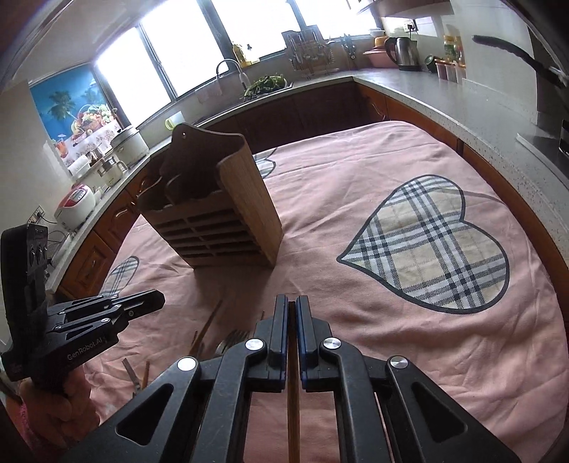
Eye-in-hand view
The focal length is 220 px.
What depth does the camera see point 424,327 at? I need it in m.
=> It's about 0.153 m away.
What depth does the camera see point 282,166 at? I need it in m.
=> It's about 0.427 m away.
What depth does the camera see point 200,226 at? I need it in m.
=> It's about 0.230 m away.
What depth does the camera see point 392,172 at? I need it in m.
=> It's about 0.305 m away.
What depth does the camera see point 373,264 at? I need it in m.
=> It's about 0.217 m away.
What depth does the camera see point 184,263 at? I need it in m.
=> It's about 0.327 m away.
